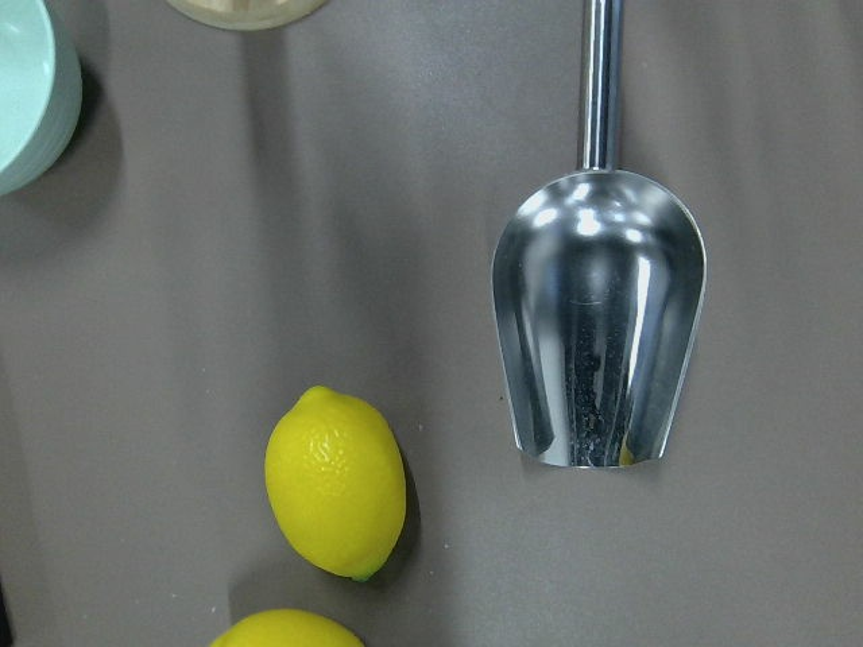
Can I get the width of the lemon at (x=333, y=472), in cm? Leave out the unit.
7.0

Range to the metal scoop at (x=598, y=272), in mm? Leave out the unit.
293

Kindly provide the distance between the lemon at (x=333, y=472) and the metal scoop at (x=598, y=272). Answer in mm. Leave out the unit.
152

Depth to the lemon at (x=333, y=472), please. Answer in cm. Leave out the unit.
27.8

